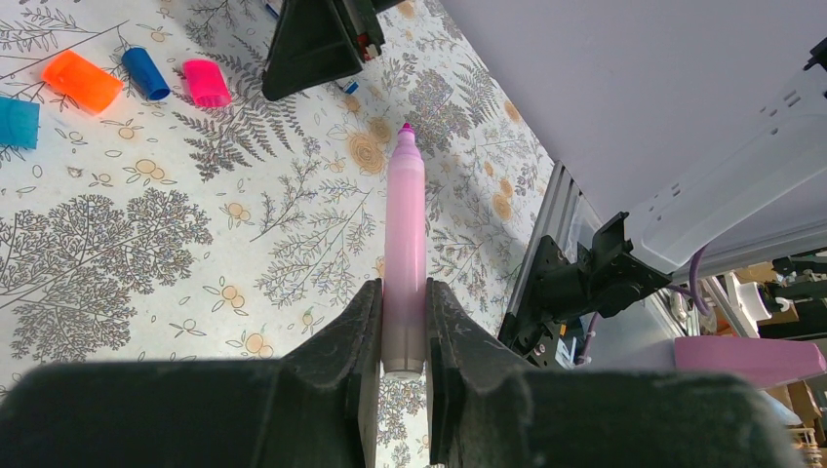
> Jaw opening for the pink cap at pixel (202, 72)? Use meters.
0.025 m
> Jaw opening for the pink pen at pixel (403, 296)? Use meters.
0.013 m
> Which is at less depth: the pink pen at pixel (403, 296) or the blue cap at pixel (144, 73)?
The pink pen
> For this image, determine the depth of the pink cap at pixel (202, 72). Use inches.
11.9 in
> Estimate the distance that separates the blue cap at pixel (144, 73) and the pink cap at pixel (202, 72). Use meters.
0.039 m
